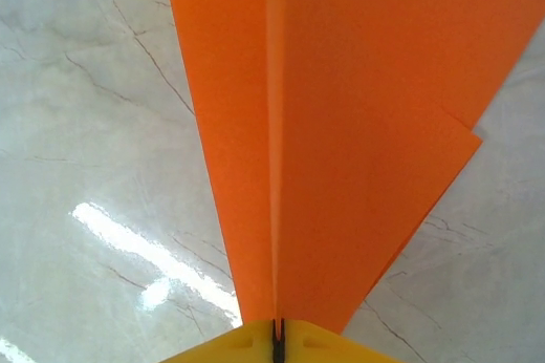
- What direction, left or right, puts the gripper in line with the sheet at (362, 91)?
- Right, judging by the image.
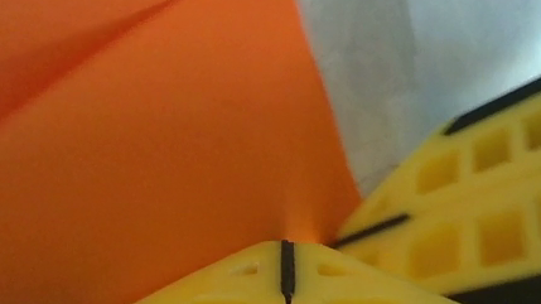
- What direction, left or right, puts the gripper in line with the paper at (78, 95)?
- Left, judging by the image.
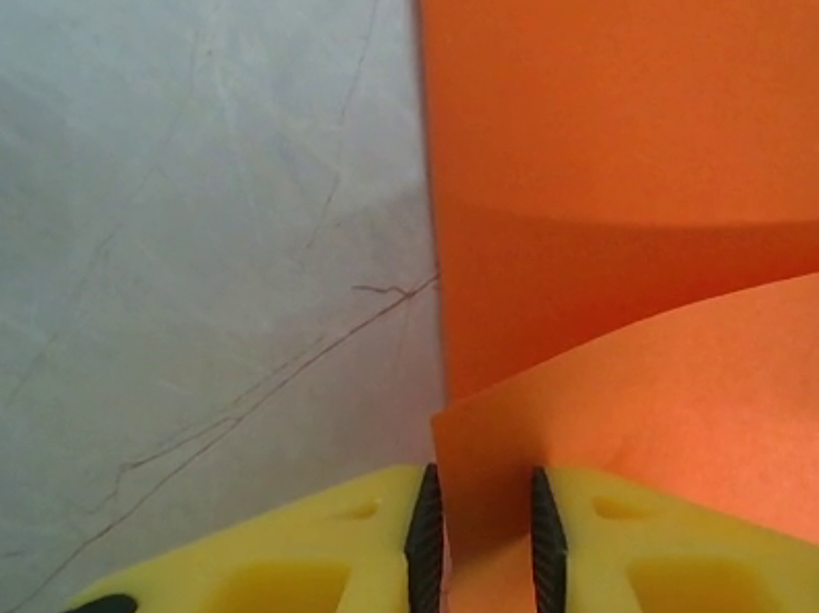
- What direction, left or right, puts the gripper in line with the sheet at (761, 11)?
- Right, judging by the image.
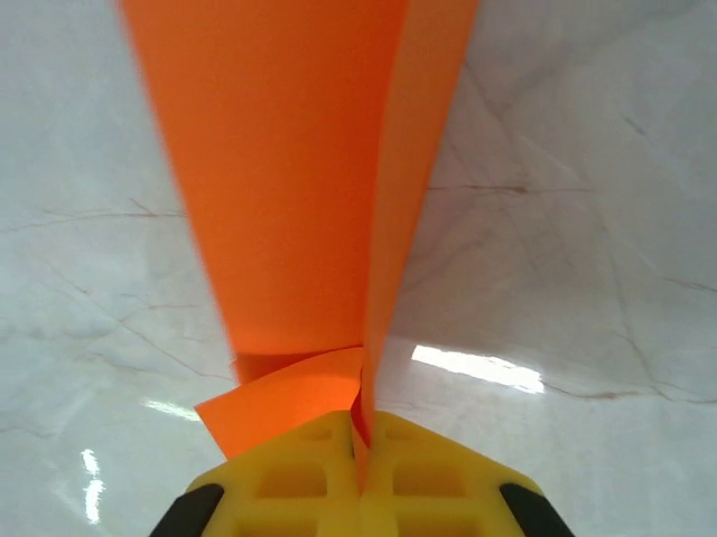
- What direction, left or right, puts the gripper in line with the paper plane at (301, 168)?
- Left, judging by the image.
